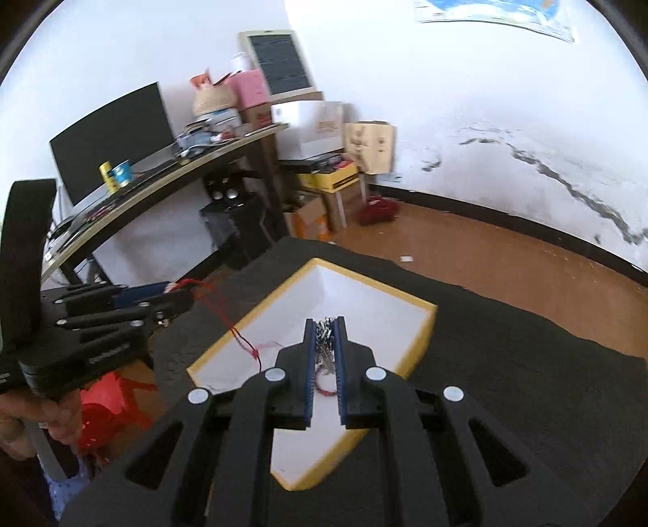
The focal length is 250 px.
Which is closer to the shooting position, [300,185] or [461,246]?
[461,246]

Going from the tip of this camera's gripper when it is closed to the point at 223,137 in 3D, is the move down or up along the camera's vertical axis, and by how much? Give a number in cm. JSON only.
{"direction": "up", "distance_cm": 62.7}

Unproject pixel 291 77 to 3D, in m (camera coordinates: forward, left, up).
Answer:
(1.338, 0.235, 1.300)

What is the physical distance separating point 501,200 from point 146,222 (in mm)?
2062

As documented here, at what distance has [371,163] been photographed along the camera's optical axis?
1.482m

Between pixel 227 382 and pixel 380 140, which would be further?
pixel 380 140

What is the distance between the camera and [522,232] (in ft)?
3.898

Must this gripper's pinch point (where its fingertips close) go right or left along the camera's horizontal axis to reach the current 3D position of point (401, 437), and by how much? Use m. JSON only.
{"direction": "right", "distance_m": 0.019}

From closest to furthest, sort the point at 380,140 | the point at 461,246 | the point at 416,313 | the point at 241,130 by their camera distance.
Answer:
the point at 416,313 → the point at 241,130 → the point at 461,246 → the point at 380,140

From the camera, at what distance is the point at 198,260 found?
1408 mm

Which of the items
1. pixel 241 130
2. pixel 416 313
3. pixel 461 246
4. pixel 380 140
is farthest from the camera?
pixel 380 140

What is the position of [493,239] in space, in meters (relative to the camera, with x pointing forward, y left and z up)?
(1.232, -1.005, 0.158)

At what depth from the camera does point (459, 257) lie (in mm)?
1191

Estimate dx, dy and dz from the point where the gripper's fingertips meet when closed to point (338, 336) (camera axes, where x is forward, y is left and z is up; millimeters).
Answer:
(-21, -5, 5)

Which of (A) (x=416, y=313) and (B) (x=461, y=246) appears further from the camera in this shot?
(B) (x=461, y=246)

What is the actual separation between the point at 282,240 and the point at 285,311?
354 mm

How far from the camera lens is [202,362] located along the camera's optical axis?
0.340 m

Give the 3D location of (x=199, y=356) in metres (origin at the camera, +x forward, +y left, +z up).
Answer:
(0.470, 0.276, -0.199)

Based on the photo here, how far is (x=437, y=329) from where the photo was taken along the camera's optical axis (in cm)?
41.9

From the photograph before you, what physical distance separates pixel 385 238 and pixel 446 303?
101.1 cm

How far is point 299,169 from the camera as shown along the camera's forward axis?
49.42 inches

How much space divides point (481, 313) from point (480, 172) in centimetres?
119.7

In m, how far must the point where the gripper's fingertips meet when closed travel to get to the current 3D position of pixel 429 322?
0.255

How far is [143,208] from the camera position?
642 mm

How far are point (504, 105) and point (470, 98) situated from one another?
203 millimetres

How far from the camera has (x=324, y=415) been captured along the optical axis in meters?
0.339

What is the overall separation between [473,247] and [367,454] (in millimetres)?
1274
